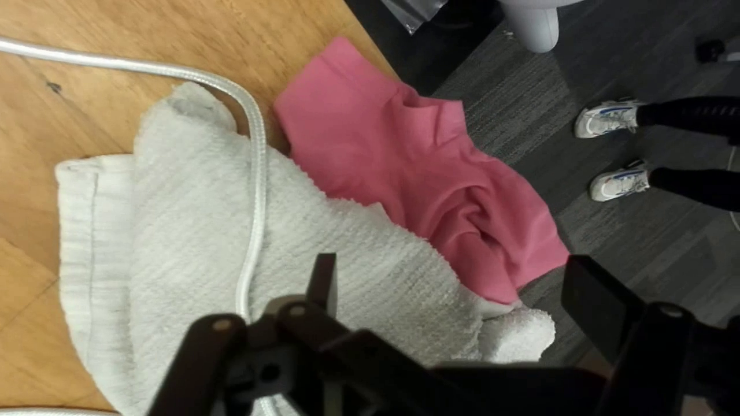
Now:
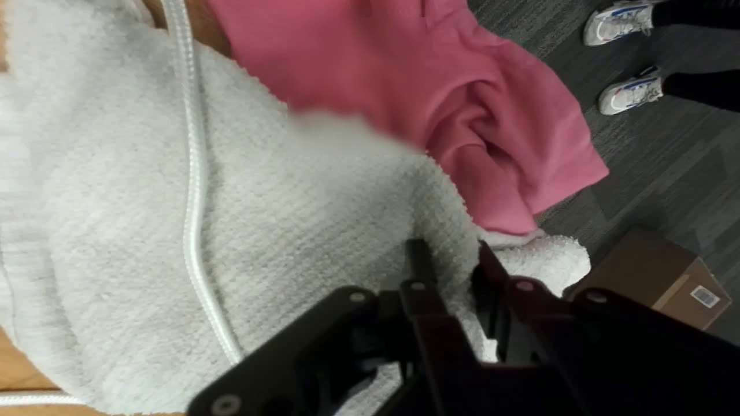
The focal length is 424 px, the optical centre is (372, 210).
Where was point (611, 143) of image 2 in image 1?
[603, 227]
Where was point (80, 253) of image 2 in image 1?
[154, 292]
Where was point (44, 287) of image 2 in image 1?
[118, 318]
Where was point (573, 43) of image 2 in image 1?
[565, 134]
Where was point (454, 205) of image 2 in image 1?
[438, 274]
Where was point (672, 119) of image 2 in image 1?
[660, 209]
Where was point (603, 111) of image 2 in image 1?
[594, 197]
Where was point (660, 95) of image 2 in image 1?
[647, 186]
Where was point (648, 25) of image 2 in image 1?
[633, 124]
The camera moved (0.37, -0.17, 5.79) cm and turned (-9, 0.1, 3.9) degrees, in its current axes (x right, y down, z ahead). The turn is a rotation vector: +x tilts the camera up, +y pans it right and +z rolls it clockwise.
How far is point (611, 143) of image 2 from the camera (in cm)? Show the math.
Match in image 1: (603, 227)
Lens distortion: small
Corrected for the turn = (603, 227) rotated by (9, -0.1, -3.9) degrees = (602, 144)
Shift in x = 602 - 611 = -9 px, too small to triangulate
Estimated depth ≈ 140.7 cm
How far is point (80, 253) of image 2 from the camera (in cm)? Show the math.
Match in image 1: (154, 292)
Lens distortion: small
Corrected for the turn = (154, 292) rotated by (9, -0.1, -3.9) degrees = (161, 239)
Shift in x = 161 - 80 = 81 px
Pixels from centre = 161 - 372 = -211 px
Depth = (focal length * move right - pixels from centre * move ahead) / shift = (424 * 0.37 - (-211) * 5.79) / 81 = (156.88 - (-1221.69)) / 81 = 1378.57 / 81 = 17.0 cm
